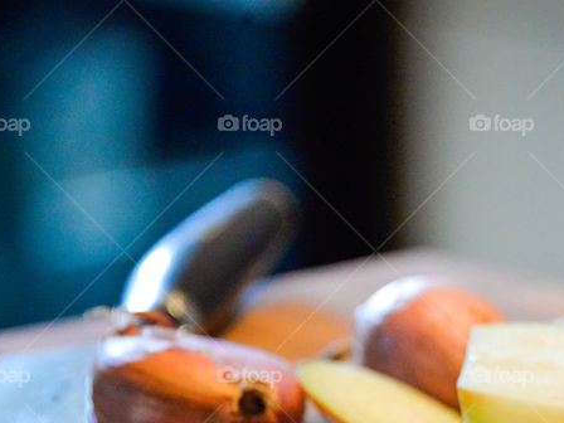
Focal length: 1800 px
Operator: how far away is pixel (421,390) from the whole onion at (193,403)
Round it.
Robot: ~3 inches
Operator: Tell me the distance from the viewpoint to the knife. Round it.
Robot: ~21 inches
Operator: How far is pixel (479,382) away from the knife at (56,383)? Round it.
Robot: ~6 inches
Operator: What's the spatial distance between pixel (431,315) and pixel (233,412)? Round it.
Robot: ~3 inches
